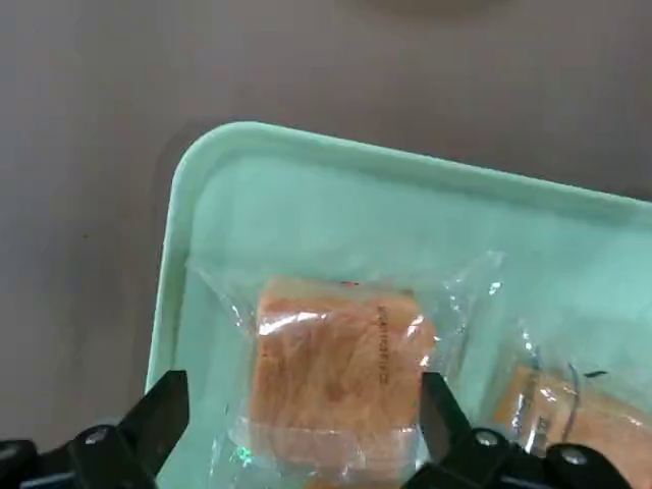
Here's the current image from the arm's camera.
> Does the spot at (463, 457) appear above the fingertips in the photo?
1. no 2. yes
1. no
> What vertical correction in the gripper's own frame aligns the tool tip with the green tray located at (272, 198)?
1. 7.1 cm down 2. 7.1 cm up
2. 7.1 cm up
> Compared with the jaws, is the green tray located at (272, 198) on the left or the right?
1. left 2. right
1. left
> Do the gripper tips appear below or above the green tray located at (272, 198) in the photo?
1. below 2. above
1. below
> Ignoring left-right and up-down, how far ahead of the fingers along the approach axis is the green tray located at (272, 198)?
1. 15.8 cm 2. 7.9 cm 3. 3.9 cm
3. 3.9 cm
